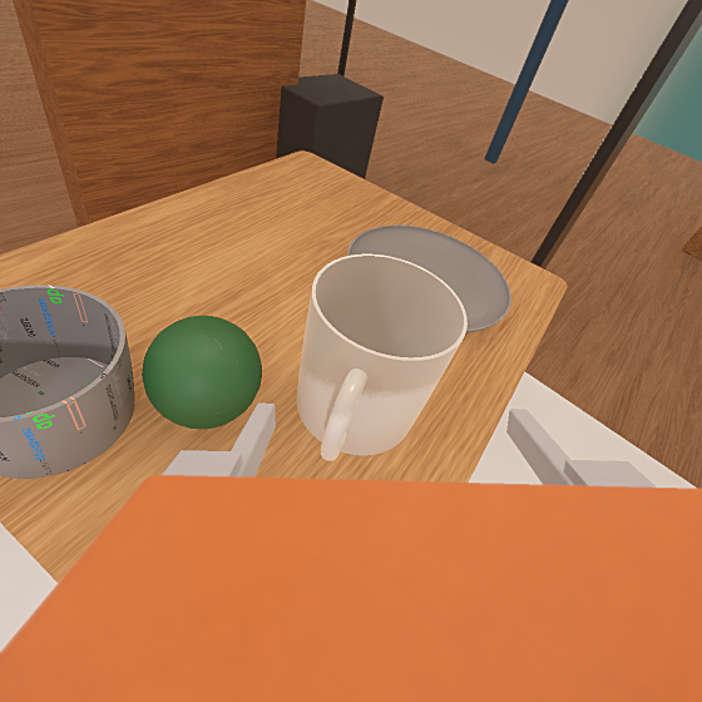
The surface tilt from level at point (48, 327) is 86 deg.
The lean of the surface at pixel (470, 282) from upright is 90 deg.
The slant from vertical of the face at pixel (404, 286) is 0 deg.
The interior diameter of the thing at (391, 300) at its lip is 84 mm.
